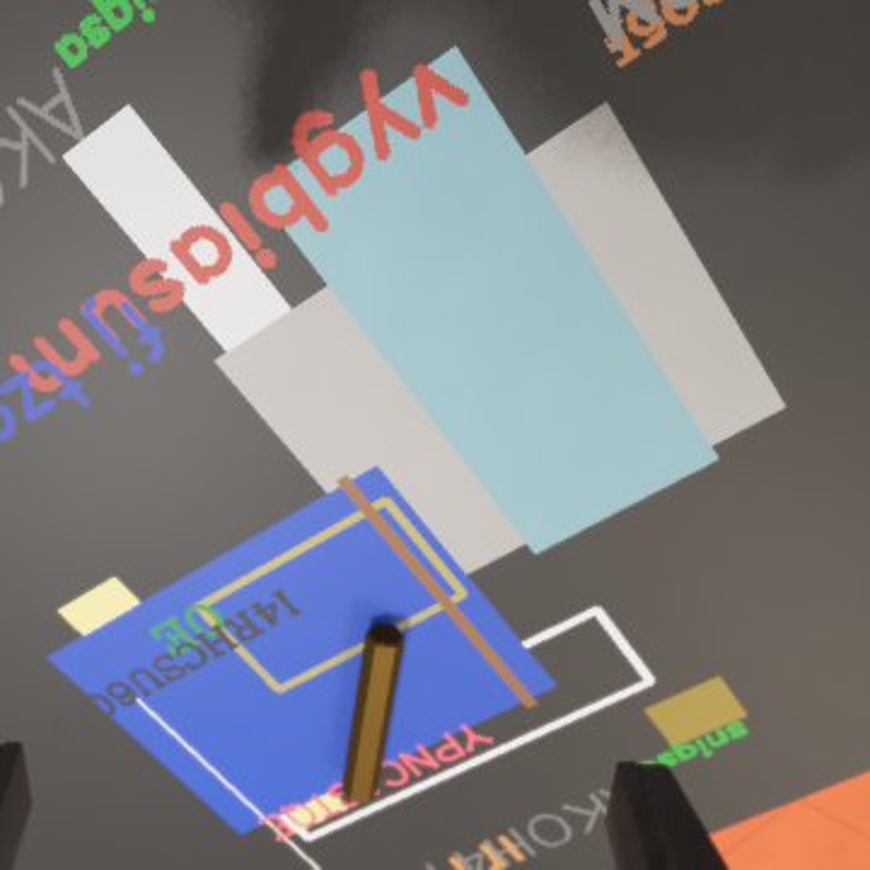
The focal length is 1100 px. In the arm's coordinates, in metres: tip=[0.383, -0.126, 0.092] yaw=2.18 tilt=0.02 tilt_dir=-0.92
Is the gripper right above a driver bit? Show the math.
Driver bit: at (373, 711)
Where the gripper would land: (335, 394)
Error right in the image ~ 0.012 m
Error up in the image ~ -0.081 m
Image right, in the arm's axes = (cos(yaw), sin(yaw)) = (cos(2.18), sin(2.18)) = (-0.572, 0.820)
Image up, in the arm's axes = (-sin(yaw), cos(yaw)) = (-0.820, -0.572)
Move = error right * image right + error up * image up = 0.012 * (-0.572, 0.820) + (-0.081) * (-0.820, -0.572) = (0.060, 0.056) m
Target = tip + move = (0.383, -0.126) + (0.060, 0.056) = (0.443, -0.070) m
Distance to move = sqrt(0.060**2 + 0.056**2) = 0.082 m
Lined up (within 0.02 m)? 0.082 >= 0.02, so no
